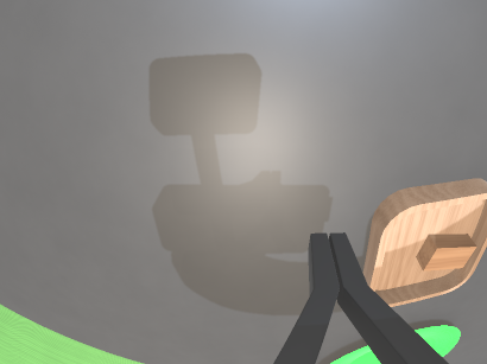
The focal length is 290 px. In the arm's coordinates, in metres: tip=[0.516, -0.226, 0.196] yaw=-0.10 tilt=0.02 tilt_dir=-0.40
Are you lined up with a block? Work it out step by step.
Block: at (446, 251)
Going straight down, the gripper lands at: (296, 135)
Gap right in the image ≈ 0.144 m
Gap up in the image ≈ -0.096 m
Image right, in the arm's axes = (cos(yaw), sin(yaw)) = (cos(-0.10), sin(-0.10)) = (0.995, -0.100)
Image up, in the arm's axes = (-sin(yaw), cos(yaw)) = (0.100, 0.995)
Move = gap right · image right + gap up · image up = 0.144 · (0.995, -0.100) + (-0.096) · (0.100, 0.995) = (0.134, -0.110) m
Target = tip + move = (0.516, -0.226) + (0.134, -0.110) = (0.650, -0.336) m
Length of the move = √(0.134² + (-0.110)²) = 0.173 m
Lined up (within 0.02 m)? 0.173 ≥ 0.02, so no
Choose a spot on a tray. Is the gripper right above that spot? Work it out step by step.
Tray: at (416, 230)
Going straight down, the gripper lands at: (296, 135)
Gap right in the image ≈ 0.115 m
Gap up in the image ≈ -0.085 m
Image right, in the arm's axes = (cos(yaw), sin(yaw)) = (cos(-0.10), sin(-0.10)) = (0.995, -0.100)
Image up, in the arm's axes = (-sin(yaw), cos(yaw)) = (0.100, 0.995)
Move = gap right · image right + gap up · image up = 0.115 · (0.995, -0.100) + (-0.085) · (0.100, 0.995) = (0.106, -0.096) m
Target = tip + move = (0.516, -0.226) + (0.106, -0.096) = (0.622, -0.322) m
Length of the move = √(0.106² + (-0.096)²) = 0.143 m
Lined up (within 0.02 m)? 0.143 ≥ 0.02, so no
